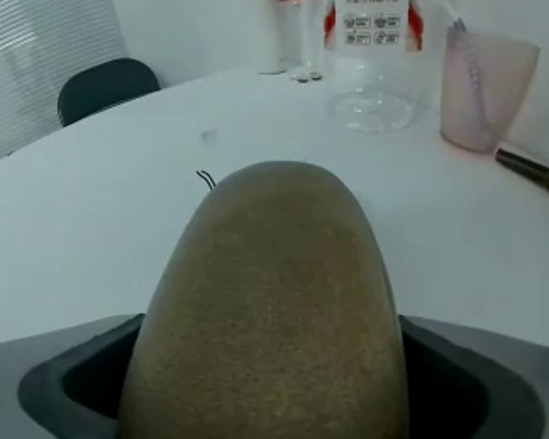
Based on this photo, what's the distance between the translucent pink cup at [483, 90] and the plain white counter at [97, 221] (cm)? Number only.
35.0

Based on this photo, what's the distance between the spot at [266, 138] and the spot at [404, 43] (cm)? Number only.
15.3

Based on this photo, what's the distance between the spot at [307, 82] and the spot at [463, 44] (cm)? Number only.
23.7

Based on this photo, what's the distance between the spot at [51, 173] and the spot at [468, 133] (cm)? Number only.
47.2

Tell me which of the spot at [51, 173] and the spot at [463, 44] sits nearer to the lens.
spot at [463, 44]

